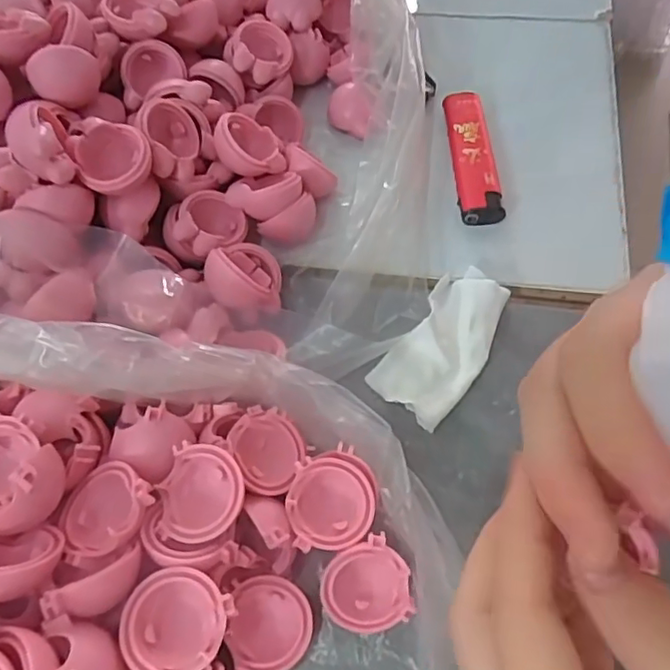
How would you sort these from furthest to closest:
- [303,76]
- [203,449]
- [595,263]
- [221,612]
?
[303,76] > [595,263] > [203,449] > [221,612]

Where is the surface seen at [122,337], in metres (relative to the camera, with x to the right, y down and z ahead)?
(-0.069, 0.001, 0.193)

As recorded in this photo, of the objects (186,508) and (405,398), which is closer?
(186,508)

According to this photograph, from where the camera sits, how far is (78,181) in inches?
9.06

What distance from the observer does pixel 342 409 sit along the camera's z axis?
0.21 meters

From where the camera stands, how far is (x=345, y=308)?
0.25 metres

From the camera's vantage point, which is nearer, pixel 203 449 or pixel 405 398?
pixel 203 449

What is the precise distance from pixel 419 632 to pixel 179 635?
79 millimetres

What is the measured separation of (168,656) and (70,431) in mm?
78

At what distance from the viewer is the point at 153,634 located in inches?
6.79

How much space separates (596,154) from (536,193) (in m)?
0.04

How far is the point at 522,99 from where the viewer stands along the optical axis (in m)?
0.32

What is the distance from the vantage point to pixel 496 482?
0.22 meters

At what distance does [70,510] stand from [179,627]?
0.168 feet

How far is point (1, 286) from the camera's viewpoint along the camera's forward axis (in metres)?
0.23

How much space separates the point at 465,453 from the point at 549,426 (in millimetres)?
76

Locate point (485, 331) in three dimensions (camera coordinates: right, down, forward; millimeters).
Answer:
(61, -1, 241)

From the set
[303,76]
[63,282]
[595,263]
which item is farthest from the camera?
[303,76]

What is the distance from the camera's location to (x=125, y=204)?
0.808 feet

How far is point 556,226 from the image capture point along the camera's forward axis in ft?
0.91

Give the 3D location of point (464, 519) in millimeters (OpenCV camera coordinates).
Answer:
(47, 67, 213)

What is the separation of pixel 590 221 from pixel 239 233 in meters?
0.16

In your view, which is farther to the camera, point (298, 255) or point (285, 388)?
point (298, 255)
